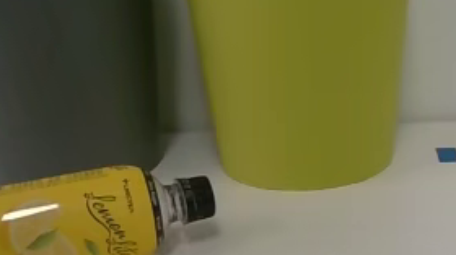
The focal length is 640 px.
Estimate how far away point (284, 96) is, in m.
0.488
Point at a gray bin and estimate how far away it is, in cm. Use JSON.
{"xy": [46, 38], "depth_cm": 48.1}
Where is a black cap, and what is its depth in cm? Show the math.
Location: (201, 200)
Edge pixels: (193, 177), (202, 219)
Size in the image = sqrt((202 - 193)**2 + (219 - 177)**2) = 43 px
Physical size ~ 3.0 cm
Distance = focal length * physical size / size in the image = 640 * 3.0 / 43 = 44.7 cm
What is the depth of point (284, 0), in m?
0.449
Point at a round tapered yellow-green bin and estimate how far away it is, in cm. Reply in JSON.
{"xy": [298, 23], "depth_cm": 45.7}
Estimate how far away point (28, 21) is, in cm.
47.2
